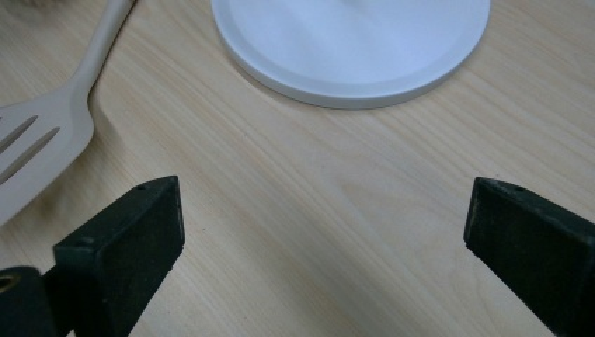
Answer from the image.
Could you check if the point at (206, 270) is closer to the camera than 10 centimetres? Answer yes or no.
No.
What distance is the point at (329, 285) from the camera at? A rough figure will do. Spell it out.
Seventeen centimetres.
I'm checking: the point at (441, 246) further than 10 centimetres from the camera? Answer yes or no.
Yes.
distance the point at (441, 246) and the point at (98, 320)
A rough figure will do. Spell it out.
Seventeen centimetres.
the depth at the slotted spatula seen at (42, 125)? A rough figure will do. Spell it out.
Eighteen centimetres.
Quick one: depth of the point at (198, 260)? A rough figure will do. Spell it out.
Seventeen centimetres.
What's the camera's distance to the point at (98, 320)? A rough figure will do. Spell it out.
Six centimetres.
